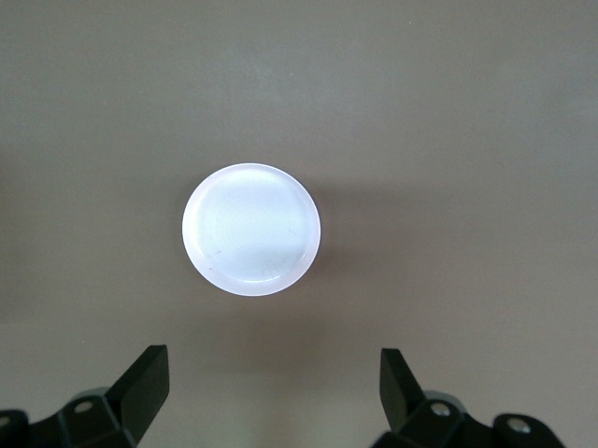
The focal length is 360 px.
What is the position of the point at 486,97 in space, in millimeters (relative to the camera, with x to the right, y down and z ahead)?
(243, -168, 470)

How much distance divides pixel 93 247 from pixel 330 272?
0.335 m

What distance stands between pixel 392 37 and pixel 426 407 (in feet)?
1.497

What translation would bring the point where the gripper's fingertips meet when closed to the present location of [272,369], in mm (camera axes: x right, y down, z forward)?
(-34, 162, 393)

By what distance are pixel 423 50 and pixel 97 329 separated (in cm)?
59.8

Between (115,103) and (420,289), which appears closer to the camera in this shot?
(115,103)

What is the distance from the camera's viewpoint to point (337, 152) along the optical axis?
48.2cm

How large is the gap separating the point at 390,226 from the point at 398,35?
247mm

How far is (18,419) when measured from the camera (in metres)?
0.108

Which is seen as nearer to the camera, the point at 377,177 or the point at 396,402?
the point at 396,402

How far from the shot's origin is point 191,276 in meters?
0.518

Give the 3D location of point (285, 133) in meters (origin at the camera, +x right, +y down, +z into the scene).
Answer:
(-0.021, -0.120, 0.475)

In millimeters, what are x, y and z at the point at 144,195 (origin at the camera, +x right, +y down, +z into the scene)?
(-213, -41, 489)

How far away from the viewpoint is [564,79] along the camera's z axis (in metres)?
0.468

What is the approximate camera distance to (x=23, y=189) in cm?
48.2

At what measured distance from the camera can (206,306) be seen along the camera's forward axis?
0.530 m

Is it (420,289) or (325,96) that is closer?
(325,96)

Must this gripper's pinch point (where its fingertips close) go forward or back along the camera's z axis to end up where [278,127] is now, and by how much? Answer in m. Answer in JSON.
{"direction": "forward", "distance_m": 0.309}

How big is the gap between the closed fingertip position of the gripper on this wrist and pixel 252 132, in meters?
0.363

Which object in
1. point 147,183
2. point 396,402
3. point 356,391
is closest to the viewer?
point 396,402

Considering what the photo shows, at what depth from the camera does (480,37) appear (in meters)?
0.453

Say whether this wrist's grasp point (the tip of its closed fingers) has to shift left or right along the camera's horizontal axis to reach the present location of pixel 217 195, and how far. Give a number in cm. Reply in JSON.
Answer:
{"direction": "left", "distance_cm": 10.3}

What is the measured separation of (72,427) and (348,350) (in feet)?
1.618

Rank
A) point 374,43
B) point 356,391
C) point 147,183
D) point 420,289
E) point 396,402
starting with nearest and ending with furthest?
1. point 396,402
2. point 374,43
3. point 147,183
4. point 420,289
5. point 356,391

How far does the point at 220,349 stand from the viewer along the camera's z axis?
547mm

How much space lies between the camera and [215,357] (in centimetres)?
55.0

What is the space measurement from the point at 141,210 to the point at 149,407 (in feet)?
1.332
